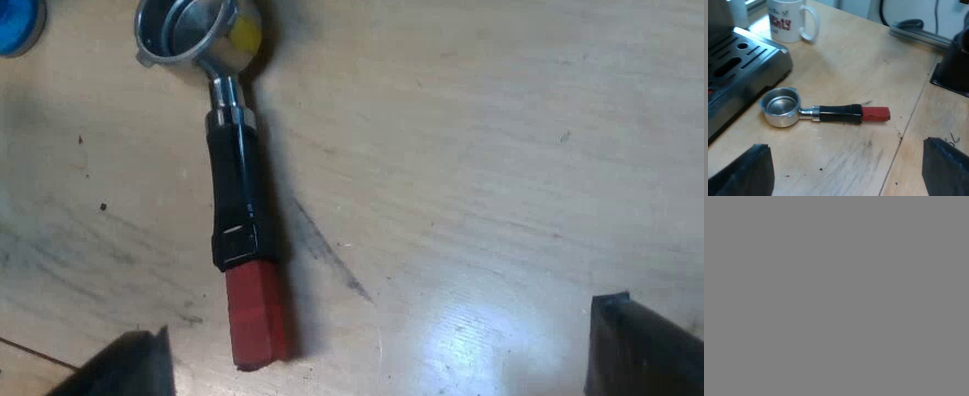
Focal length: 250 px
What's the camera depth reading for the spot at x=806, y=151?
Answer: 37.5 cm.
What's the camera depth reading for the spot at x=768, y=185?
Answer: 11.2 cm.
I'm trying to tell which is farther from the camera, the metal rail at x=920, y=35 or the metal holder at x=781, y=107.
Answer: The metal rail.
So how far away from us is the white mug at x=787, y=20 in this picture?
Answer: 52.3 cm.
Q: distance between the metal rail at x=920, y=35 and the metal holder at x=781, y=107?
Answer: 39.6 cm.
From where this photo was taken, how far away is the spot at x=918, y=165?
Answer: 38.2 cm.
